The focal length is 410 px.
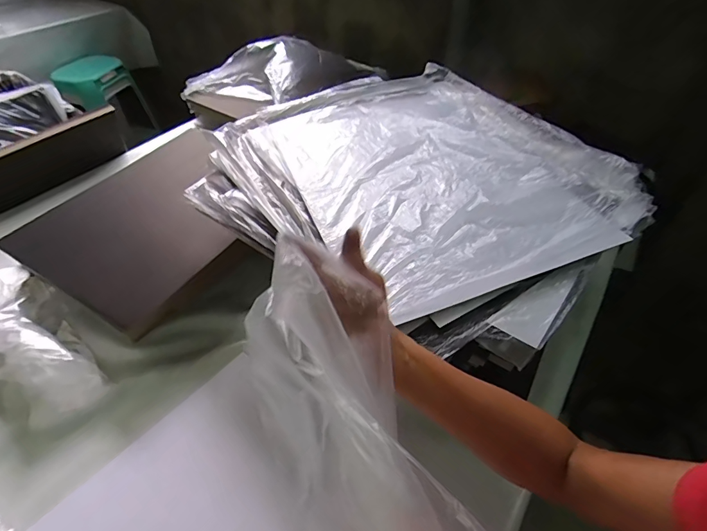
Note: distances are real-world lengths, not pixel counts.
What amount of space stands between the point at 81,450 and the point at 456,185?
27.56 inches

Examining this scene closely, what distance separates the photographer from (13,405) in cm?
65.6

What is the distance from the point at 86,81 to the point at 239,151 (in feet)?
6.77

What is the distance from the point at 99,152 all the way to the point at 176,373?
2.653 feet

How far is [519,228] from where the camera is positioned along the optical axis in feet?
1.91

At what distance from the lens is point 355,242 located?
320 mm

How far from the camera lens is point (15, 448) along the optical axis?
632 millimetres

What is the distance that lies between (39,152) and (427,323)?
1116mm

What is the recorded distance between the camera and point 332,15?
170.1 cm

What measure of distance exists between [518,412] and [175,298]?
66.9 centimetres

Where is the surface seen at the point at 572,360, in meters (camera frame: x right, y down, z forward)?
(0.519, 0.226, 0.978)

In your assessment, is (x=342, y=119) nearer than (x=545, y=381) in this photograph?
Yes

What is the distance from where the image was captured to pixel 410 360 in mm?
372

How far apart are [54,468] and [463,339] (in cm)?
62.3

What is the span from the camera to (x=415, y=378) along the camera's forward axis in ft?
1.22

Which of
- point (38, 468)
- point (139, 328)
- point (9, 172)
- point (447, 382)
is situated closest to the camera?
point (447, 382)

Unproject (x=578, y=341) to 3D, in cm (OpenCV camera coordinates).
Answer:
(50.8, 17.1, 93.2)

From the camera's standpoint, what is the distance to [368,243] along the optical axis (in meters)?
0.56

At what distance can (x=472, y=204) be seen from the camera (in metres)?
0.60

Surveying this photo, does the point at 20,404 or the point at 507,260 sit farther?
the point at 20,404

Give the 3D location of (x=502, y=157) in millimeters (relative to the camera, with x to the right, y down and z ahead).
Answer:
(252, -183, 699)

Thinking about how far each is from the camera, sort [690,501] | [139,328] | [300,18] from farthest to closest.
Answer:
[300,18], [139,328], [690,501]

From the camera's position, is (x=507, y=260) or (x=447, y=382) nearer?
(x=447, y=382)
